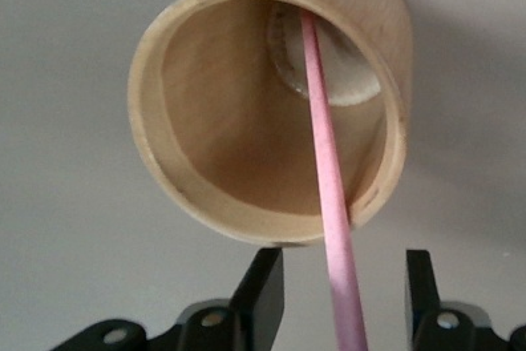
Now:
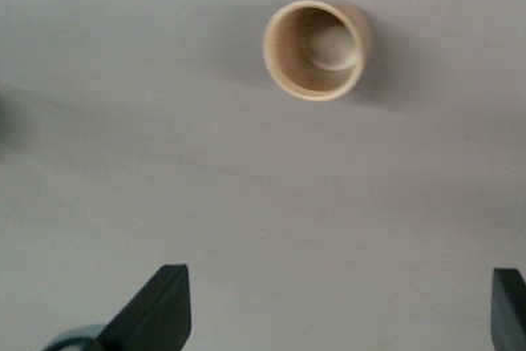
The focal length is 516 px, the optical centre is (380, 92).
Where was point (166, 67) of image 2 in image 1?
[13, 76]
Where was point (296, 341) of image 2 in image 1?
out of view
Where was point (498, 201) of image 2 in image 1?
out of view
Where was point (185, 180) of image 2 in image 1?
[66, 269]
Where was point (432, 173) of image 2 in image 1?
[504, 288]
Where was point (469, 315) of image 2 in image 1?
out of view
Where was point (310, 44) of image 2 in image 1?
[284, 50]
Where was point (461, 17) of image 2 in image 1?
out of view
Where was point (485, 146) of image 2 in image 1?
out of view
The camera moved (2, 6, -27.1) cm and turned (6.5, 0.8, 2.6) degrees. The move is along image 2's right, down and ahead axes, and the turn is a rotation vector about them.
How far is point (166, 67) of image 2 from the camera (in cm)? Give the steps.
Match in image 1: (13, 76)
Lens distortion: small
Corrected for the turn = (13, 76) rotated by (-6.5, -0.8, -2.6) degrees = (1, 152)
Parallax in x = 1 - 166 = -165 px
Pixels from centre = 1 - 380 = -379 px
Depth = (focal length * move right - pixels from centre * move ahead) / parallax = (516 * 2 - (-379) * (-27.1)) / (-165) = (1032 - 10270.9) / (-165) = -9238.9 / (-165) = 56.0 cm
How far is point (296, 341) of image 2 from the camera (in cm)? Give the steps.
Match in image 1: out of view, so can't triangulate
Depth by eye ~ 61.9 cm
